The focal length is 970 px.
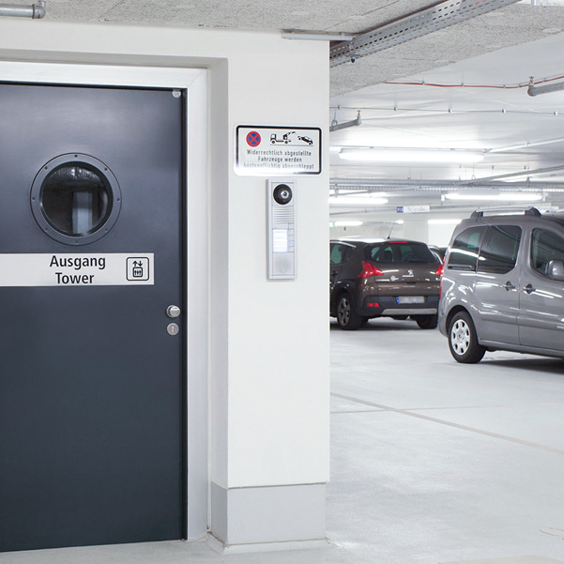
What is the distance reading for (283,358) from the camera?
424 cm

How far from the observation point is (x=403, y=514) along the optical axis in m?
4.75

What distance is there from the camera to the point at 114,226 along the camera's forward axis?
4232mm

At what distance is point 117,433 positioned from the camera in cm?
425

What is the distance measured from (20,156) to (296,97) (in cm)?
121

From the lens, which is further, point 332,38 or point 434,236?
point 434,236

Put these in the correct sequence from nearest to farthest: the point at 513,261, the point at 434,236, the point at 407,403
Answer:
the point at 407,403 → the point at 513,261 → the point at 434,236

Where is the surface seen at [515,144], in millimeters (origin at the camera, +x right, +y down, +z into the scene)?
(3716, -2193, 15426)

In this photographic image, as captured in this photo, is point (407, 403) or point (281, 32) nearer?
point (281, 32)

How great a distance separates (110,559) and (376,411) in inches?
163

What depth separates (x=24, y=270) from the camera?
13.6ft

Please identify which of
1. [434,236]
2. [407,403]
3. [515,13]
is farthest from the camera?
[434,236]

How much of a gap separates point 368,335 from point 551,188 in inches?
327

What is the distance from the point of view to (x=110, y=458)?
13.9ft

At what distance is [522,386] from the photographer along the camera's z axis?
946cm

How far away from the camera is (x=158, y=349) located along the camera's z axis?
4307mm

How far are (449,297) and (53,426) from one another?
793cm

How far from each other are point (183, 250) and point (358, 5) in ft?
4.28

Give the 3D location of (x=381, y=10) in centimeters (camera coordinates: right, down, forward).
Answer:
(40, -110, 395)

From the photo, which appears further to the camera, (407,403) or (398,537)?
(407,403)

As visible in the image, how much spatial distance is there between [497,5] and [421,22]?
0.43m

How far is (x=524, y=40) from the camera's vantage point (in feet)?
14.1

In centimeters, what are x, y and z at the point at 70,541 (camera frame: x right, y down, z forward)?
(-92, 113, 420)
